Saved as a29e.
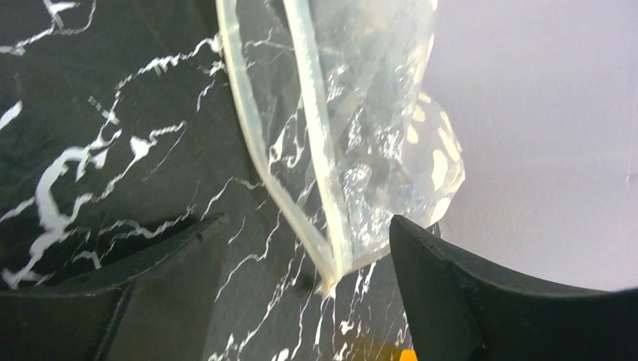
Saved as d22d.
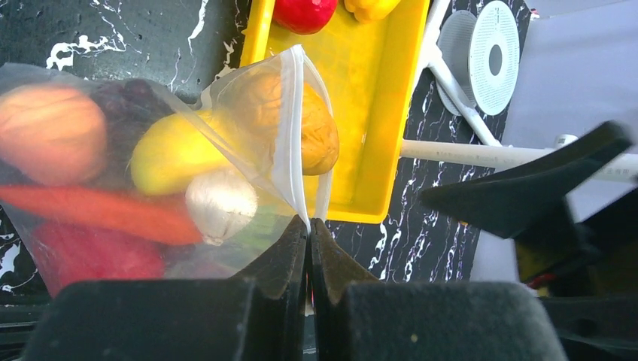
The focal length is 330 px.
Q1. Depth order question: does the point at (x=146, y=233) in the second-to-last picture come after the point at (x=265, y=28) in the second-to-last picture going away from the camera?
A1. Nope.

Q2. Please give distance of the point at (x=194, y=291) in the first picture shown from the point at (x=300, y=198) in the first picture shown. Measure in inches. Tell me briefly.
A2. roughly 4.7 inches

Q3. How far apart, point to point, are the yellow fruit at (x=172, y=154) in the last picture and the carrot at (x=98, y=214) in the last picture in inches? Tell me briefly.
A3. Around 3.3 inches, point to point.

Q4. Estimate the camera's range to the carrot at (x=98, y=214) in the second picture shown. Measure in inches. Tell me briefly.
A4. 9.8 inches from the camera.

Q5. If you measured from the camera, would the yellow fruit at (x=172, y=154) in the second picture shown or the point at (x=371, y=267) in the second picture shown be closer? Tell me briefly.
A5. That's the yellow fruit at (x=172, y=154) in the second picture shown.

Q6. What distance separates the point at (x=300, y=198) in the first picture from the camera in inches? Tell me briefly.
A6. It's roughly 8.6 inches from the lens.

